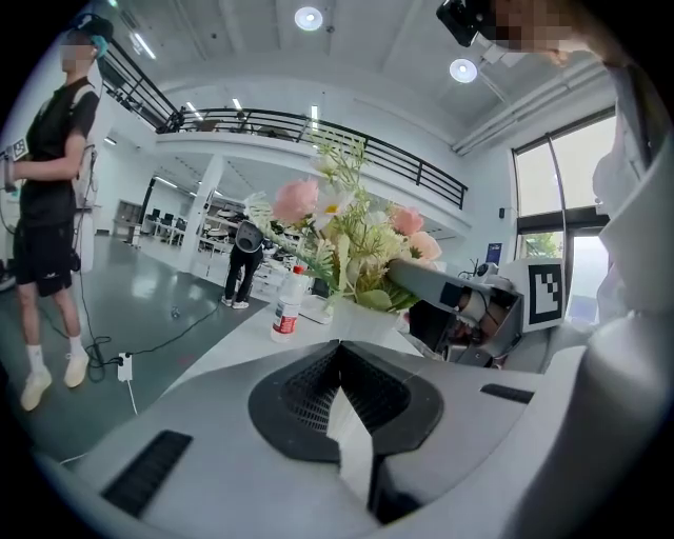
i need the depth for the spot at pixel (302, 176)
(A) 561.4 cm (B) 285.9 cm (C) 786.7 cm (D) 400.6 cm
B
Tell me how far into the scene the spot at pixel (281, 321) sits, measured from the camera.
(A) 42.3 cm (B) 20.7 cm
A
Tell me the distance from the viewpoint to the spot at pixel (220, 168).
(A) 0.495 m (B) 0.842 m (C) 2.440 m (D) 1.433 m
C
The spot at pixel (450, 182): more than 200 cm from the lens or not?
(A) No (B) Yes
B
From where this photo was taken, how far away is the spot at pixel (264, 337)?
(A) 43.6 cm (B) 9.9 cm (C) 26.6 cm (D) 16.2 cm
A
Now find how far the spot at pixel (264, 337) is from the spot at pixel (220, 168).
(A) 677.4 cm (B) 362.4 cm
B
